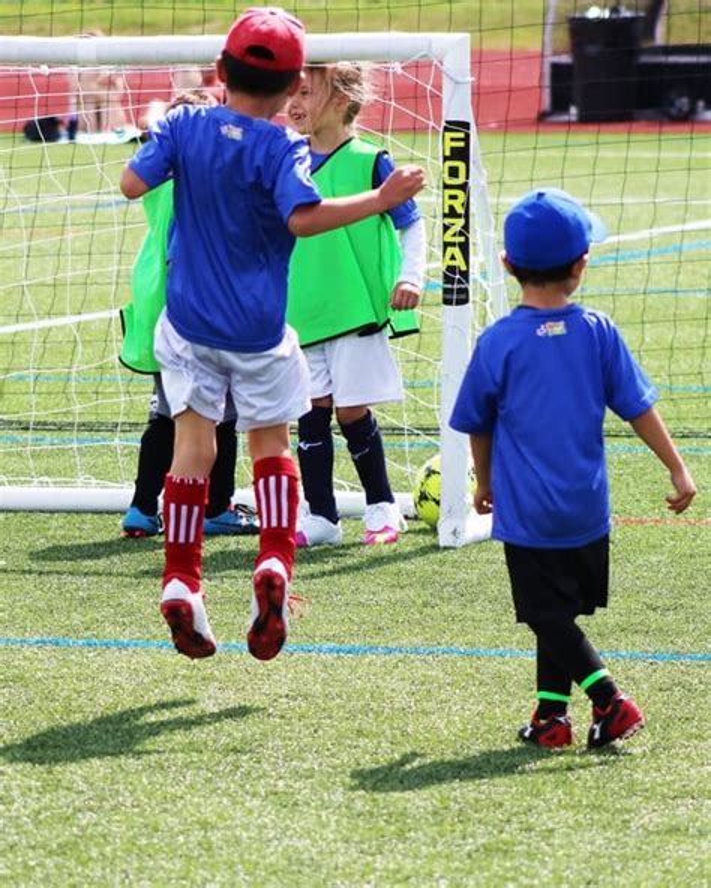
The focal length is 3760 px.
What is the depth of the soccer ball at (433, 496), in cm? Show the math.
Edges: (470, 471), (432, 529)
Real span ≈ 27.8 cm
Apparent span = √((470 − 432)² + (529 − 471)²) = 69 px
Distance from the camera = focal length × real span ÷ apparent span = 3760 × 27.8 ÷ 69 = 1514.9 cm
